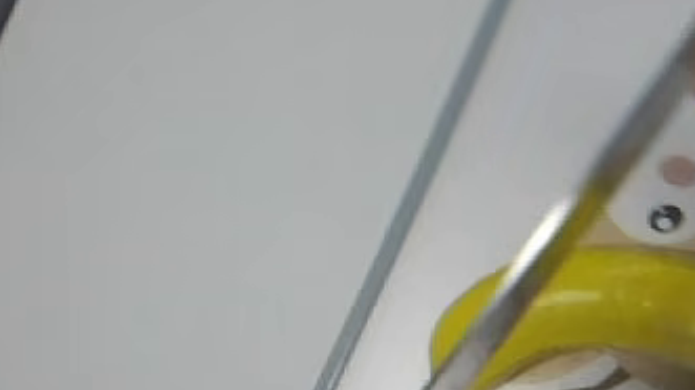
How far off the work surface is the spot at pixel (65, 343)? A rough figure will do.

0 millimetres

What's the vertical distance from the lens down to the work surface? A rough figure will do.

379 millimetres

